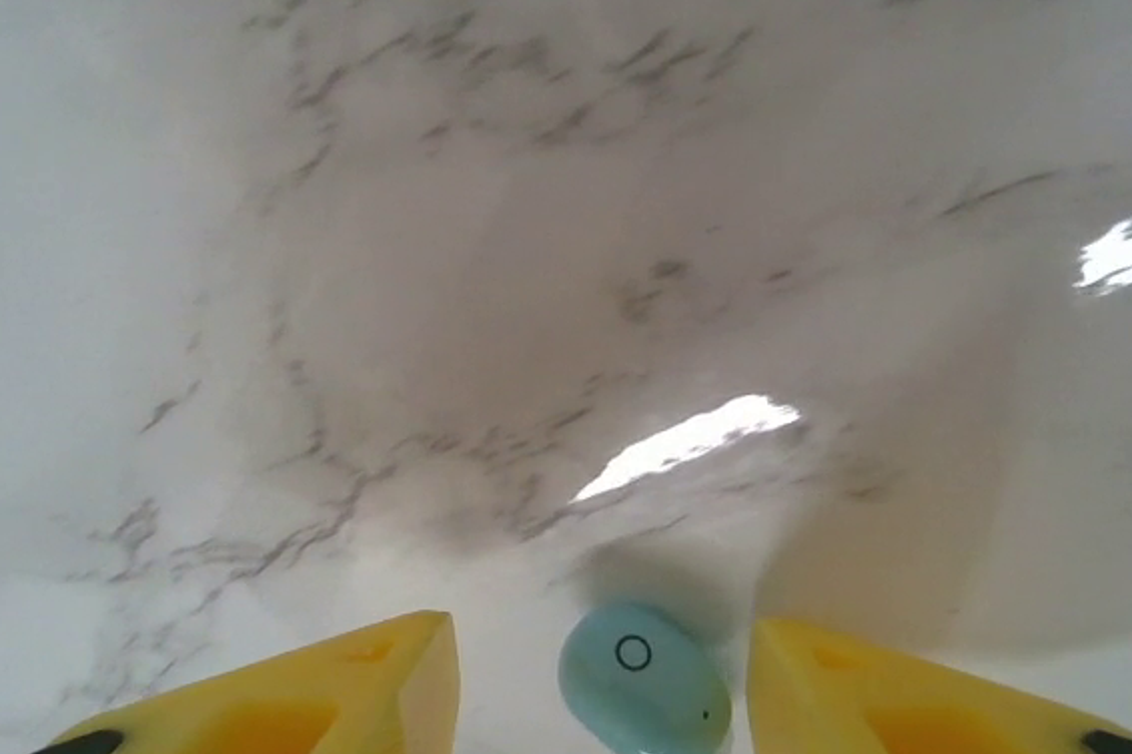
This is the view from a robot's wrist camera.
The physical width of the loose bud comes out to 23 mm.
